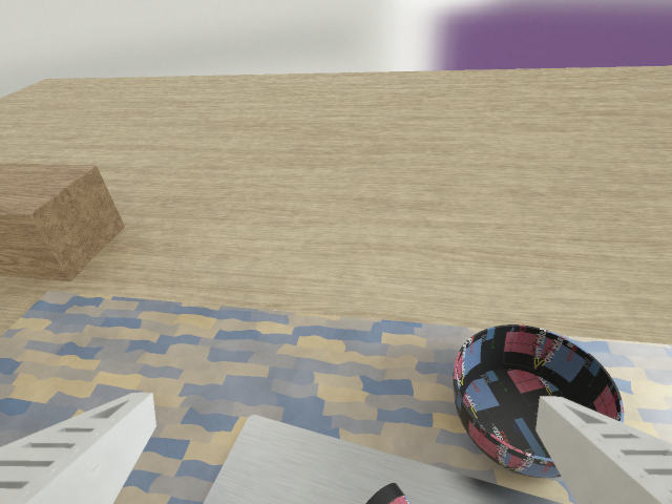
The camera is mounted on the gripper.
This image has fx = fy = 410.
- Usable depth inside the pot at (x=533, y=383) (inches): 2.8 inches
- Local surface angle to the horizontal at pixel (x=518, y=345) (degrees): 78 degrees
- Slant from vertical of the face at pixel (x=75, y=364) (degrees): 90 degrees
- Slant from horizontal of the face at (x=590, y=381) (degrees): 81 degrees
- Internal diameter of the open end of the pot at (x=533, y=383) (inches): 6.8 inches
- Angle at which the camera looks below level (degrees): 38 degrees
